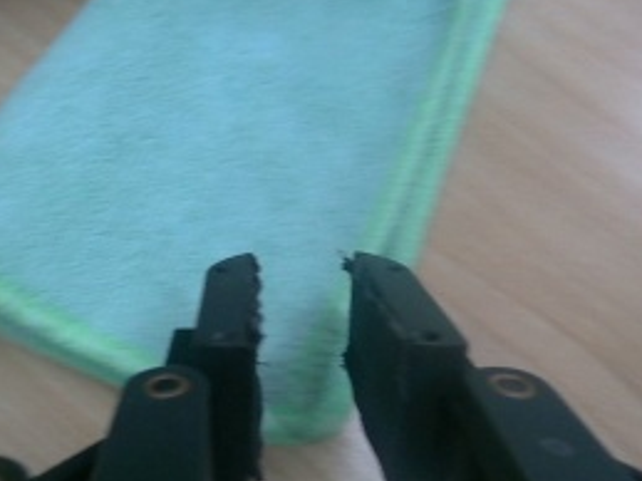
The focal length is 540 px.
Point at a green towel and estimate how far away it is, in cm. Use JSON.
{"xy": [226, 125], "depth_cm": 16.8}
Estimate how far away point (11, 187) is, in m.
0.155
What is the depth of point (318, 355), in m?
0.124
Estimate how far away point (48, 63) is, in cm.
17.7
